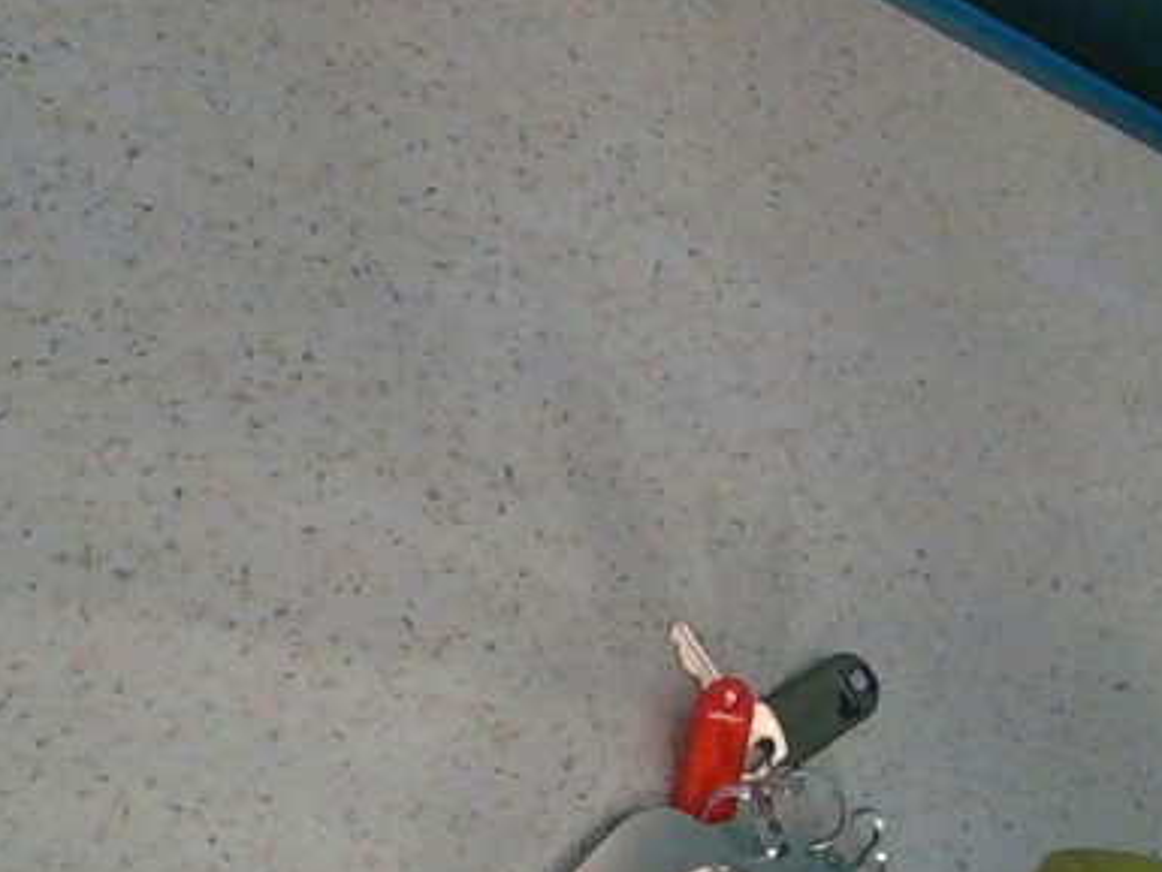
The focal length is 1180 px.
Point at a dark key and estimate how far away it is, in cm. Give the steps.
Location: (822, 704)
Endpoints: (799, 673), (841, 736)
Span in pixels = √((841 - 799)² + (736 - 673)²) = 76 px
Real span ≈ 2.5 cm
Depth = focal length · real span / span in pixels = 1180 · 2.5 / 76 = 38.8 cm
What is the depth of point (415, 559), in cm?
32.3
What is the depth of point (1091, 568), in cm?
45.8
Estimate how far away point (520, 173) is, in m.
0.38
